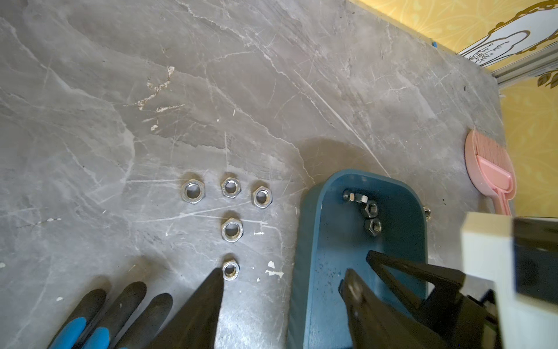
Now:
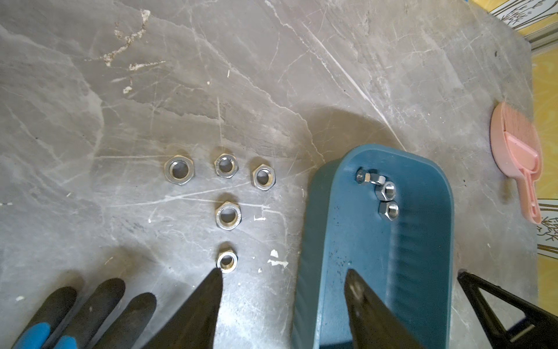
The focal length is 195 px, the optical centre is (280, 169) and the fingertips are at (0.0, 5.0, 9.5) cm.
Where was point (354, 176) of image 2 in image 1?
[340, 196]
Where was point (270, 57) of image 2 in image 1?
[268, 98]
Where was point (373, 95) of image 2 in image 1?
[356, 126]
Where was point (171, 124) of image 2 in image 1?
[187, 154]
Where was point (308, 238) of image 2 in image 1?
[300, 251]
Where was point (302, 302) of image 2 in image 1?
[296, 309]
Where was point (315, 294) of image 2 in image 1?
[304, 304]
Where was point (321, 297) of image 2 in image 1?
[310, 307]
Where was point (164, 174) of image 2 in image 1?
[180, 194]
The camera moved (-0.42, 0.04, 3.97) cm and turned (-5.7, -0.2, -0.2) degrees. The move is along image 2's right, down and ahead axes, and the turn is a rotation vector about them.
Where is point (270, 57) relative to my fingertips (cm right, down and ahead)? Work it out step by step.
In image 1: (268, 98)
Lens distortion: small
Without the rotation = (268, 98) rotated by (5.7, 0.2, 0.2) degrees = (268, 75)
Parallax in y = 75 − 57 = 18 px
Pixels from centre = 75 − 169 = -94 px
Depth = (focal length × move down − pixels from centre × move ahead) ÷ parallax = (195 × 0.04 − (-94) × 3.97) ÷ 18 = (7.8 − (-373.18)) ÷ 18 = 380.98 ÷ 18 = 21.2 cm
Right of the camera ≈ -1.0 cm
Down from the camera ≈ -11.4 cm
Offset = (right, down, depth) − fingertips = (-1.0, -11.4, 21.2) − (0.0, 5.0, 9.5) = (-1.0, -16.4, 11.7) cm
Would closing now pinch that exact spot? no
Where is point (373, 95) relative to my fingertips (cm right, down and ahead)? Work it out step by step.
In image 1: (356, 126)
Lens distortion: small
Without the rotation = (356, 126) rotated by (5.7, 0.2, 0.2) degrees = (359, 105)
Parallax in x = 359 − 373 = -14 px
Pixels from centre = 359 − 280 = 79 px
Depth = (focal length × move right − pixels from centre × move ahead) ÷ parallax = (195 × (-0.42) − 79 × 3.97) ÷ (-14) = (-81.9 − 313.63) ÷ (-14) = -395.53 ÷ (-14) = 28.3 cm
Right of the camera ≈ 13.6 cm
Down from the camera ≈ -10.1 cm
Offset = (right, down, depth) − fingertips = (13.6, -10.1, 28.3) − (0.0, 5.0, 9.5) = (13.6, -15.1, 18.8) cm
Would closing now pinch that exact spot? no
